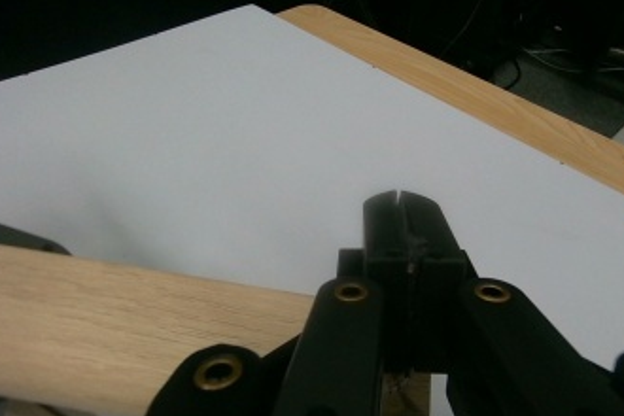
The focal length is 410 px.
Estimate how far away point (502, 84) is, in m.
1.602
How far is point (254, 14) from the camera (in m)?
0.479
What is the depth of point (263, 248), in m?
0.252
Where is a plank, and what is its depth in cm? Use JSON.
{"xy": [99, 314], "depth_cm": 9.6}
